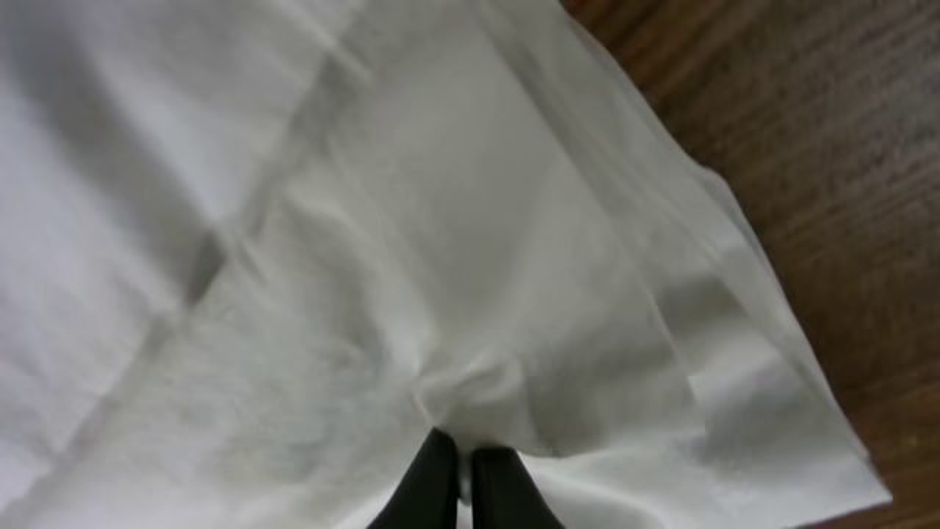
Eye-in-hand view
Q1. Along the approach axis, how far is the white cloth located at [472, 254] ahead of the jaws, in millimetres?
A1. 7 millimetres forward.

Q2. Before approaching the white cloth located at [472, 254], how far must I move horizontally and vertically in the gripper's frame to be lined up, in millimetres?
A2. 1 millimetre right / 37 millimetres up.

